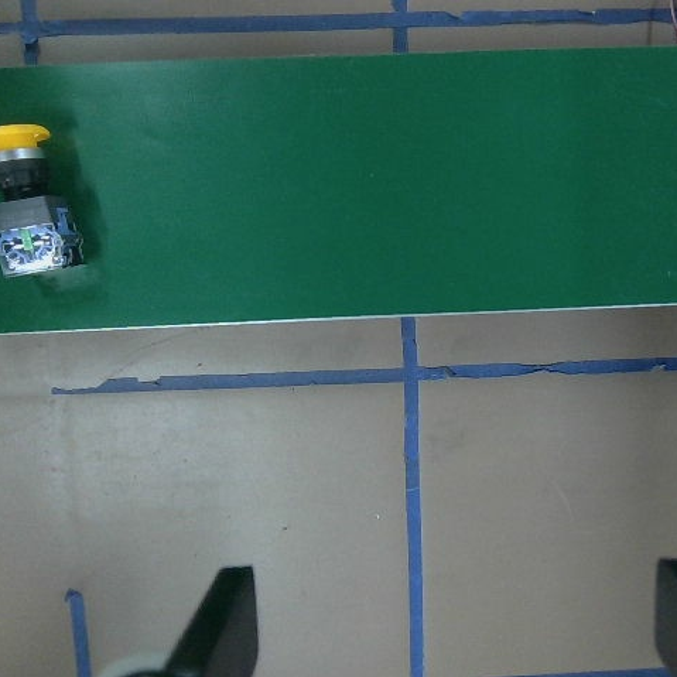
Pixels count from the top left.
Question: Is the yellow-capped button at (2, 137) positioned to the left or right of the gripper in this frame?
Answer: left

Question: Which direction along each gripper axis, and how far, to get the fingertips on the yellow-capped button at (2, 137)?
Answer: 0.232 m to the left / 0.145 m up / 0.214 m forward.

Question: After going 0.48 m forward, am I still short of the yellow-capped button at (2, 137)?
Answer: No.

